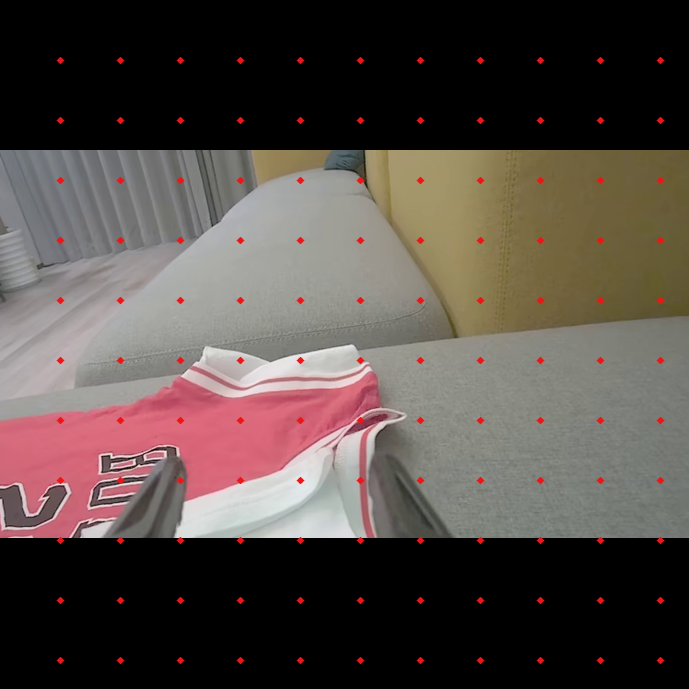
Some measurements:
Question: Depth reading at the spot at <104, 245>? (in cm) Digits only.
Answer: 376.3

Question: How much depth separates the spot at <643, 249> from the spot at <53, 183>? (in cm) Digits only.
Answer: 306.1

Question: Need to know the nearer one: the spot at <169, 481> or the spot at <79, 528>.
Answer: spot at <169, 481>

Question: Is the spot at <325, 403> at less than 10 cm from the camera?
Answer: No

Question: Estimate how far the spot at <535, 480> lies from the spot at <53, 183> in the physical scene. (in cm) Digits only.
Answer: 434.8

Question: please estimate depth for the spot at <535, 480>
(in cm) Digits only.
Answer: 24.2

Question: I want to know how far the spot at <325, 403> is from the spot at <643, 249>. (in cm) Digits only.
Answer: 39.3

